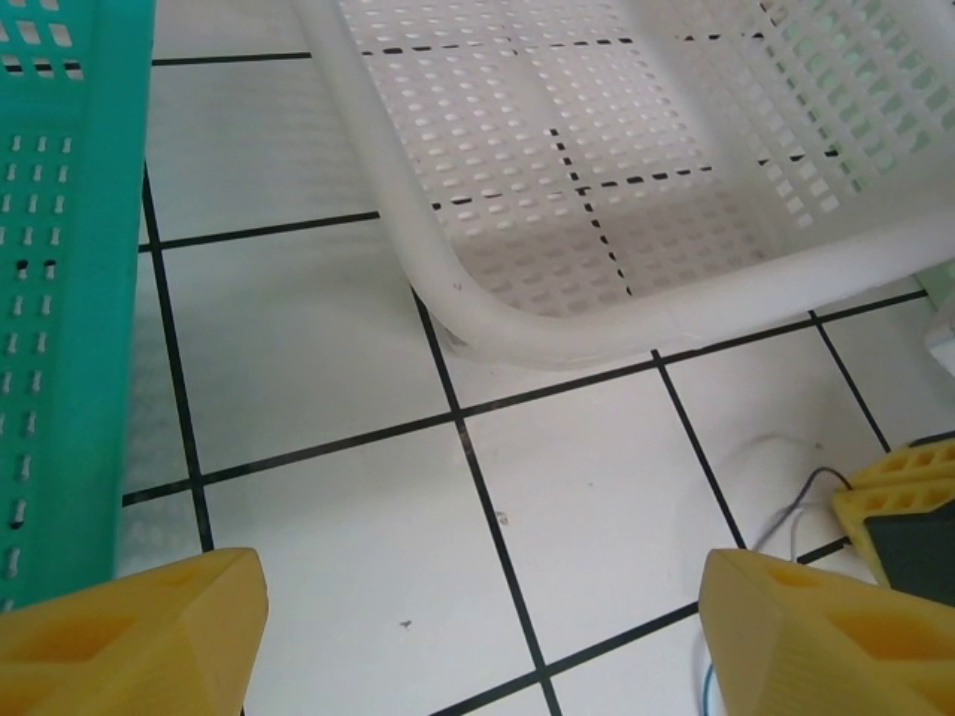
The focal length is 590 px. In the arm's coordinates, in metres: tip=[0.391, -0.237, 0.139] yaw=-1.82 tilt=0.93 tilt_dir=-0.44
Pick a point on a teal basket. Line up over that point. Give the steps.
Teal basket: at (54, 418)
Going straight down, the gripper lands at: (390, 610)
Offset right in the image ~ -0.077 m
Offset up in the image ~ 0.028 m
Image right, in the arm's axes = (cos(yaw), sin(yaw)) = (cos(-1.82), sin(-1.82)) = (-0.247, -0.969)
Image up, in the arm's axes = (-sin(yaw), cos(yaw)) = (0.969, -0.247)
Move = offset right * image right + offset up * image up = -0.077 * (-0.247, -0.969) + 0.028 * (0.969, -0.247) = (0.046, 0.068) m
Goal = tip + move = (0.391, -0.237) + (0.046, 0.068) = (0.437, -0.169) m
Distance to move = sqrt(0.046**2 + 0.068**2) = 0.082 m
Lined up before moving (within 0.02 m)? 0.082 >= 0.02, so no
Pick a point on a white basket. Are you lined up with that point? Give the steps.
White basket: at (612, 178)
Going straight down, the gripper lands at: (390, 610)
Offset right in the image ~ 0.100 m
Offset up in the image ~ 0.206 m
Image right, in the arm's axes = (cos(yaw), sin(yaw)) = (cos(-1.82), sin(-1.82)) = (-0.247, -0.969)
Image up, in the arm's axes = (-sin(yaw), cos(yaw)) = (0.969, -0.247)
Move = offset right * image right + offset up * image up = 0.100 * (-0.247, -0.969) + 0.206 * (0.969, -0.247) = (0.175, -0.148) m
Goal = tip + move = (0.391, -0.237) + (0.175, -0.148) = (0.566, -0.385) m
Distance to move = sqrt(0.175**2 + (-0.148)**2) = 0.229 m
Lined up (within 0.02 m)? 0.229 >= 0.02, so no
